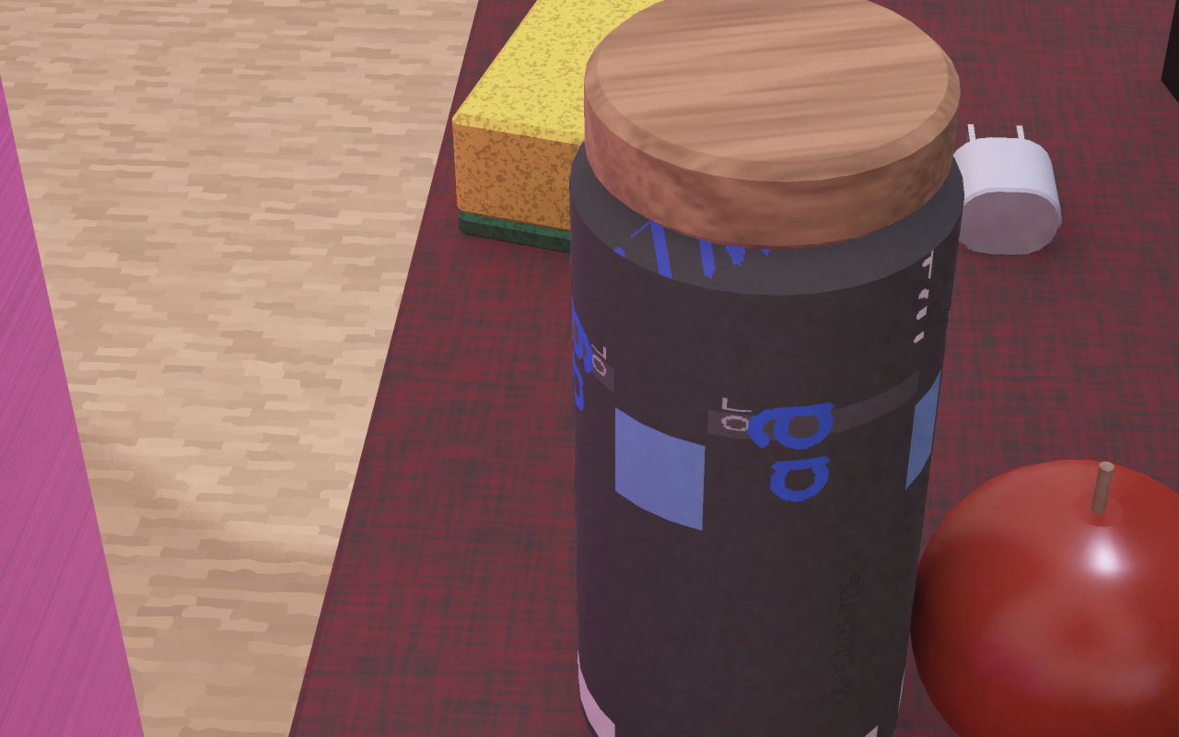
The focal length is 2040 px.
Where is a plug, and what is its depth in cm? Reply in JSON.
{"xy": [1007, 195], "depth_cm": 50.0}
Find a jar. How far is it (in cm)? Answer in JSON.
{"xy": [757, 362], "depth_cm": 30.3}
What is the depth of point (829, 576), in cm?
33.4
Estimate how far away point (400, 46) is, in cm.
233.3
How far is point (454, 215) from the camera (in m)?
0.529
